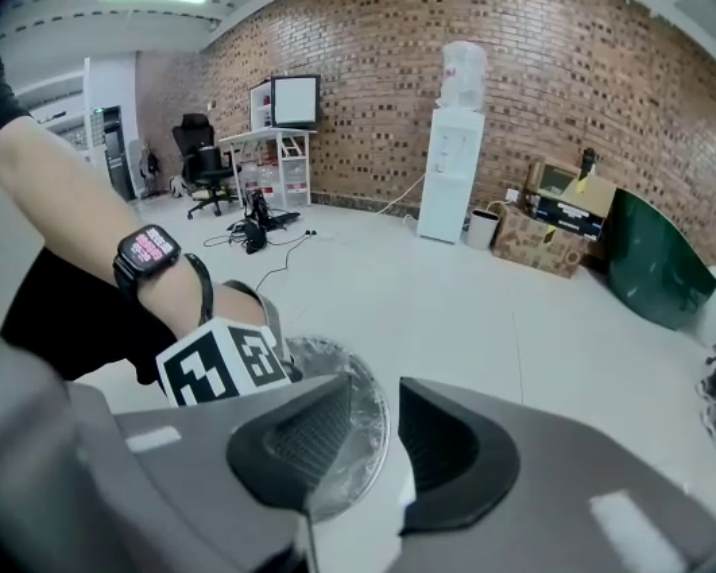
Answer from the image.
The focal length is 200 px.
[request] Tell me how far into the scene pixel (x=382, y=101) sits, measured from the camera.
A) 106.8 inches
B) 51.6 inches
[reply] B) 51.6 inches
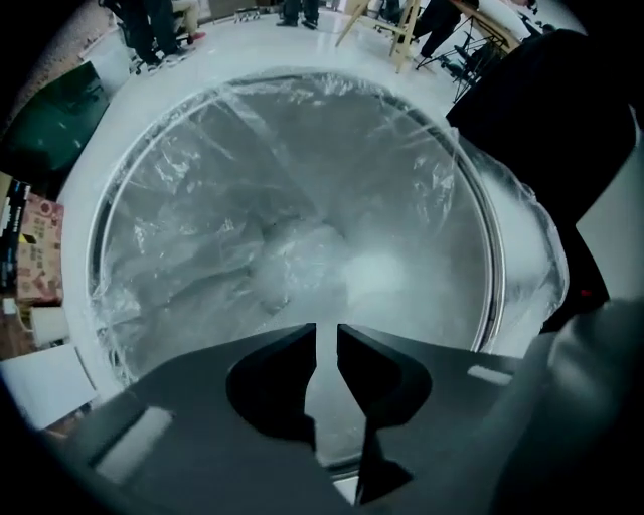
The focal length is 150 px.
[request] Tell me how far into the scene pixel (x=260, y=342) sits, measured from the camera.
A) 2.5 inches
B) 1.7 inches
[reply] A) 2.5 inches
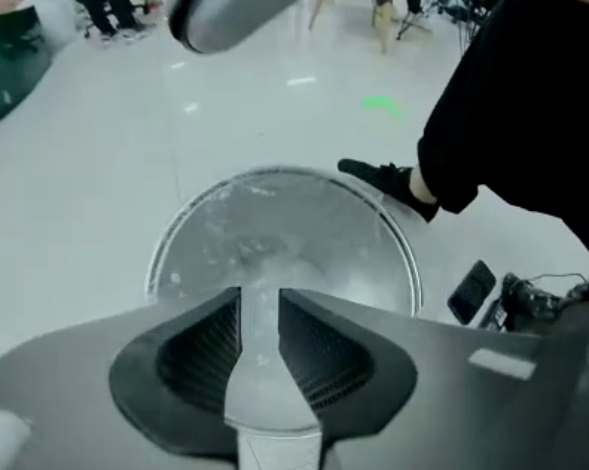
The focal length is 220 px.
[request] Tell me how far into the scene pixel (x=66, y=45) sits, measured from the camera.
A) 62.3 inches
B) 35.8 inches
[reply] B) 35.8 inches
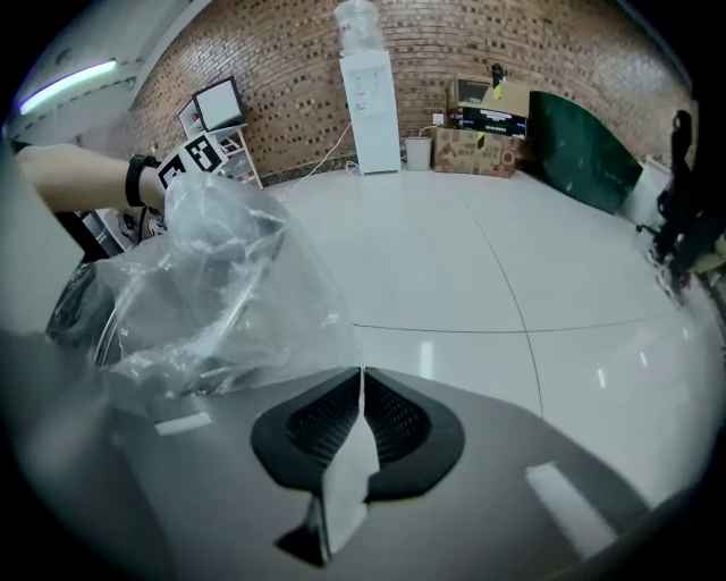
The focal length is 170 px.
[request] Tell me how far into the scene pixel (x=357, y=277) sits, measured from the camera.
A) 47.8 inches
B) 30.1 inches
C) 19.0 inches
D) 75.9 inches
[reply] C) 19.0 inches
